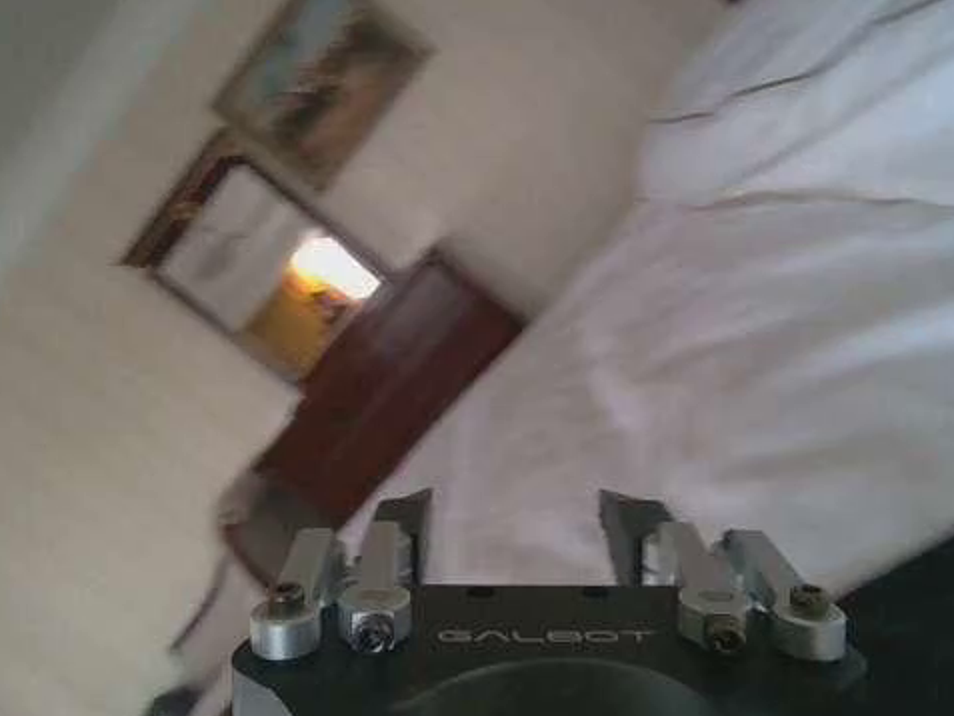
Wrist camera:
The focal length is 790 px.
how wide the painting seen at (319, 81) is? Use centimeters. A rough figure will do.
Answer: About 78 centimeters
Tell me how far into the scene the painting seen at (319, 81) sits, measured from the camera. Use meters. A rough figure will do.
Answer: About 3.39 meters
